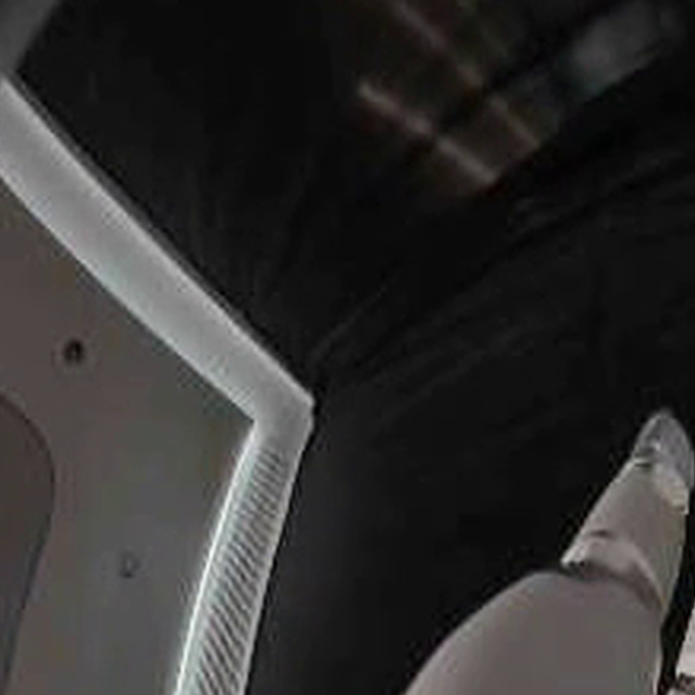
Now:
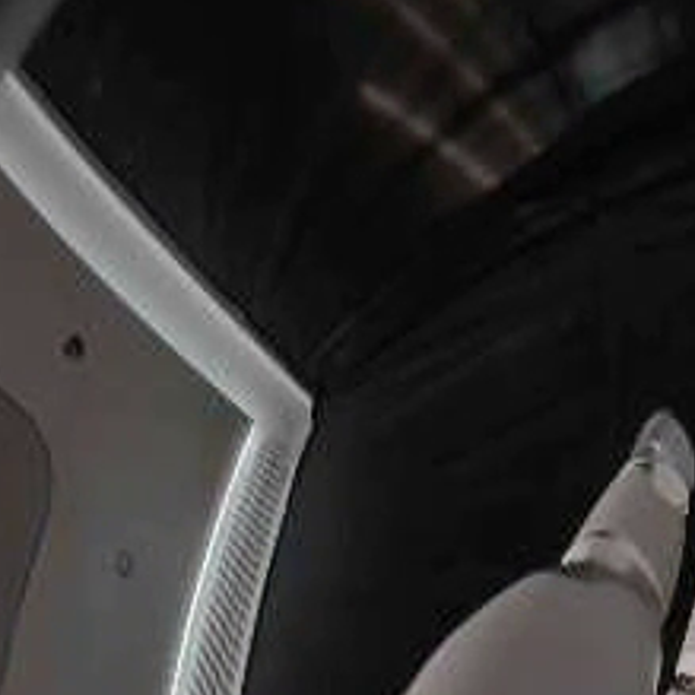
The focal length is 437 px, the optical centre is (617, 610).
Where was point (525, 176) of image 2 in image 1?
[523, 171]
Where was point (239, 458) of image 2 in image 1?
[240, 459]
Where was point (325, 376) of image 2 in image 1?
[325, 375]
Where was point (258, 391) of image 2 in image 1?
[258, 391]
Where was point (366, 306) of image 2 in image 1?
[365, 305]
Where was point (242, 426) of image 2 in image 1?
[243, 427]
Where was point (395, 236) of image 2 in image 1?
[393, 234]
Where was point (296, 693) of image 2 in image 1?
[298, 693]
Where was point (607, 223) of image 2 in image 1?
[606, 218]
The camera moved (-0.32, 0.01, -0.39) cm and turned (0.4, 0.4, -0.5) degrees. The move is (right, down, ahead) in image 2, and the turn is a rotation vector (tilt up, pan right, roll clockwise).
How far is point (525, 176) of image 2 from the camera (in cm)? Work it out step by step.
Same point in image 1: (523, 171)
Lens distortion: too large to triangulate
Depth by eye ≈ 95.7 cm
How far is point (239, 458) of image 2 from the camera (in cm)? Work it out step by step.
Same point in image 1: (240, 459)
Lens distortion: too large to triangulate
Depth by eye ≈ 117.2 cm
